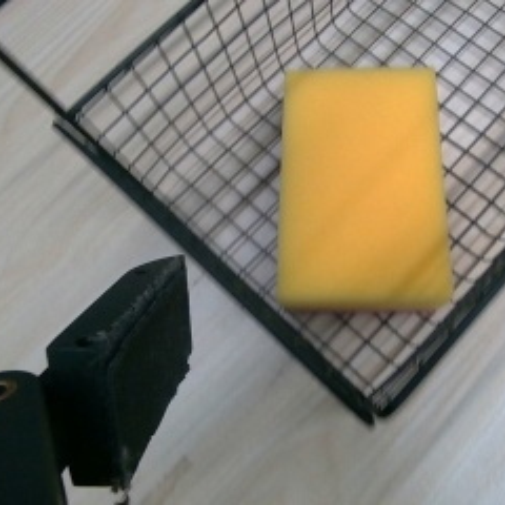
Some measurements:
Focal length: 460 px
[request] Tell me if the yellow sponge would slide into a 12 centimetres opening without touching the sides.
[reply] yes
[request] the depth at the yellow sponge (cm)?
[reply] 18.8
